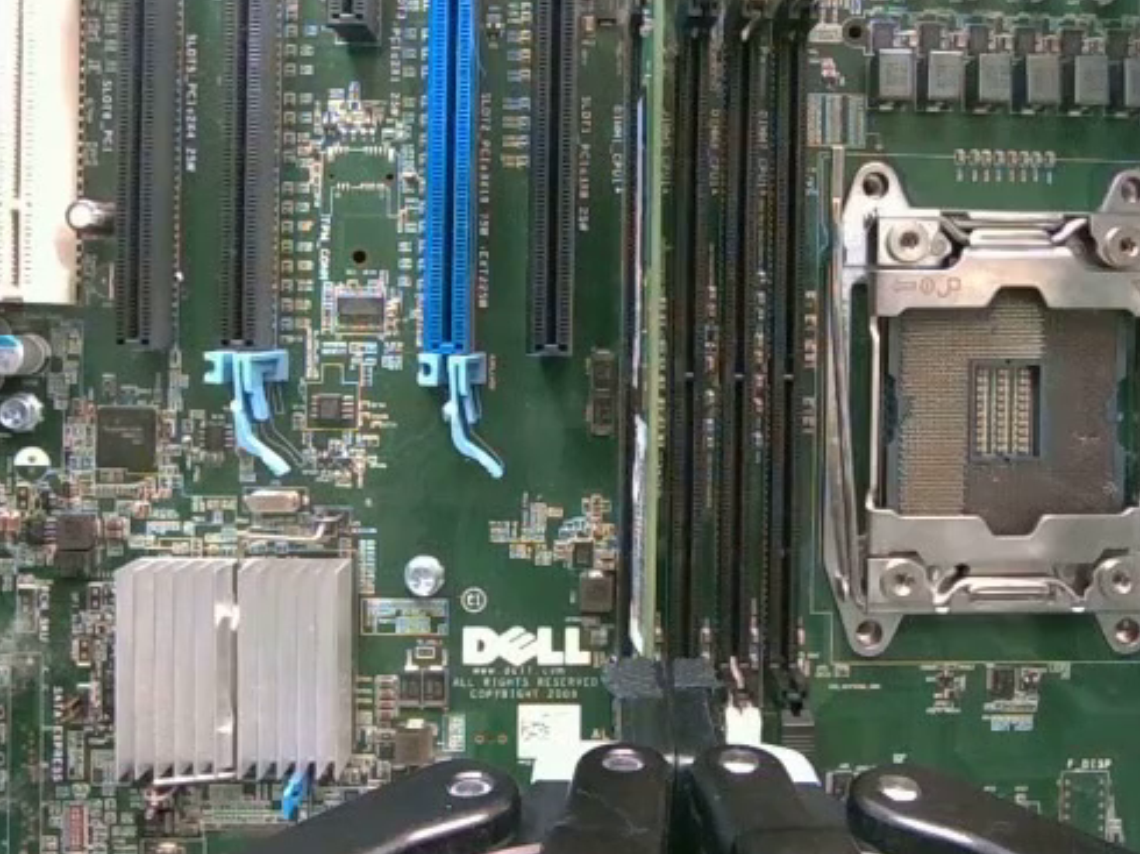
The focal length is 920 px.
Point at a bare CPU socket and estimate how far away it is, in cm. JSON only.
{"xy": [1008, 394], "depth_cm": 19.5}
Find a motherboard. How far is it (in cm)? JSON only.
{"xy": [575, 545], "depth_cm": 19.3}
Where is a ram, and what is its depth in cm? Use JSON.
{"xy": [638, 361], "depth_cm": 18.0}
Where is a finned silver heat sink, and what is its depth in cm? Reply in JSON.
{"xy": [238, 664], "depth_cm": 18.2}
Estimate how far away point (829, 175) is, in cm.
19.5
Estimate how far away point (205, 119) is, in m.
0.190
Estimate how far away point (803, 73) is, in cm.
19.2
